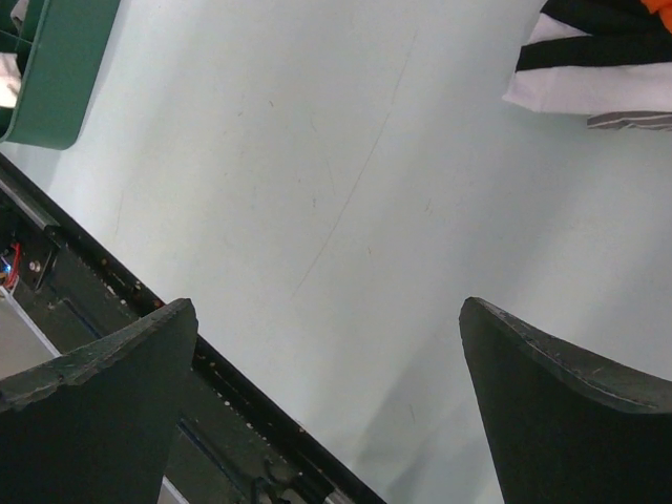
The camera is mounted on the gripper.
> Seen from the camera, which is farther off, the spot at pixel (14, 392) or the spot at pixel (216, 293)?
The spot at pixel (216, 293)
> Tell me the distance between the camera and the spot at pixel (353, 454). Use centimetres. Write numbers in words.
Forty centimetres
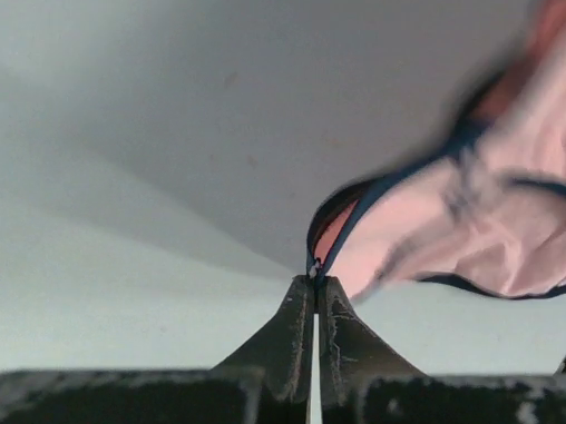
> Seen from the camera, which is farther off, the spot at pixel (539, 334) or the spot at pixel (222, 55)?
The spot at pixel (539, 334)
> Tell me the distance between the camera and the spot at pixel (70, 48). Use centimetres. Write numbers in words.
Twenty-one centimetres
